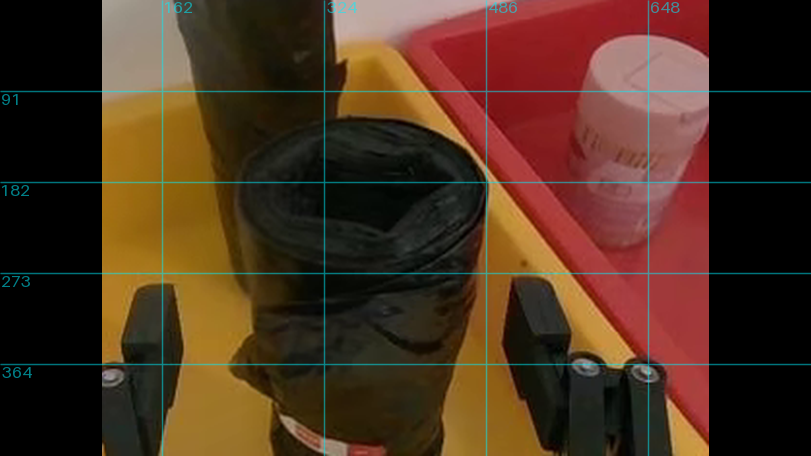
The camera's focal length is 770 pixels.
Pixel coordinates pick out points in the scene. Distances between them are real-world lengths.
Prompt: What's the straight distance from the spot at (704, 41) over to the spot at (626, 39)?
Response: 11.2cm

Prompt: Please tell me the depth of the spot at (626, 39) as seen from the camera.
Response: 33.0cm

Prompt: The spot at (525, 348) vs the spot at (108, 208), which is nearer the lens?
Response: the spot at (525, 348)

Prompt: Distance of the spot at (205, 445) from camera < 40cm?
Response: yes

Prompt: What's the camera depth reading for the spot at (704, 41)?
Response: 42.0cm

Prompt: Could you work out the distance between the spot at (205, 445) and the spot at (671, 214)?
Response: 23.8cm

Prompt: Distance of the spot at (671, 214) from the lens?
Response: 37.5cm

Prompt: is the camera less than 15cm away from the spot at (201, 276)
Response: no

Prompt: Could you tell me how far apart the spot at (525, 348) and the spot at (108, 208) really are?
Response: 20.7cm

